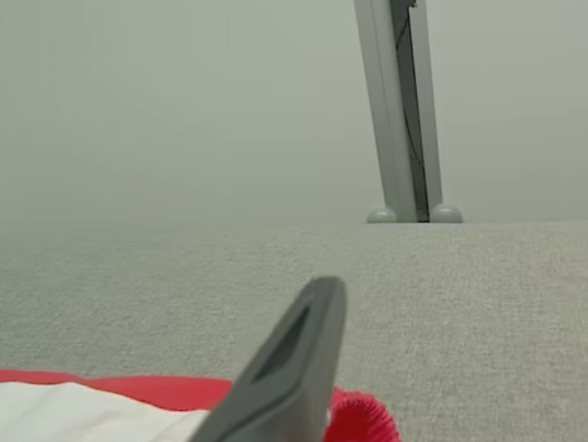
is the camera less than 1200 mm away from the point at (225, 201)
Yes.
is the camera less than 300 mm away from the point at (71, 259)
No.
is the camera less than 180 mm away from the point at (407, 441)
No.
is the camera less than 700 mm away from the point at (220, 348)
Yes.
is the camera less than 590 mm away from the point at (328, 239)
Yes.
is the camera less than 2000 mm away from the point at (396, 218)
Yes.
